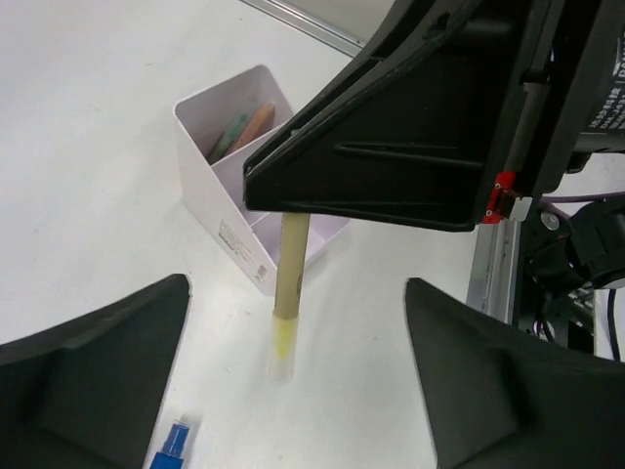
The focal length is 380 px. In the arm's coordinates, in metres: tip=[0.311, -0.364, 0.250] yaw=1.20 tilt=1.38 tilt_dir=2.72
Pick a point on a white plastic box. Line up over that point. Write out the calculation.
White plastic box: at (248, 234)
Spot straight below the gripper: (286, 296)
Error right in the picture ≈ -0.007 m
Error up in the picture ≈ 0.094 m
Picture right, in the arm's axes = (cos(yaw), sin(yaw)) = (cos(1.20), sin(1.20)) = (0.362, 0.932)
Picture up, in the arm's axes = (-sin(yaw), cos(yaw)) = (-0.932, 0.362)
Move = error right * picture right + error up * picture up = -0.007 * (0.362, 0.932) + 0.094 * (-0.932, 0.362) = (-0.090, 0.028) m
Goal = tip + move = (0.311, -0.364) + (-0.090, 0.028) = (0.221, -0.336) m
Length of the move = sqrt((-0.090)^2 + 0.028^2) = 0.094 m
Already lined up (within 0.02 m)? 0.094 >= 0.02, so no
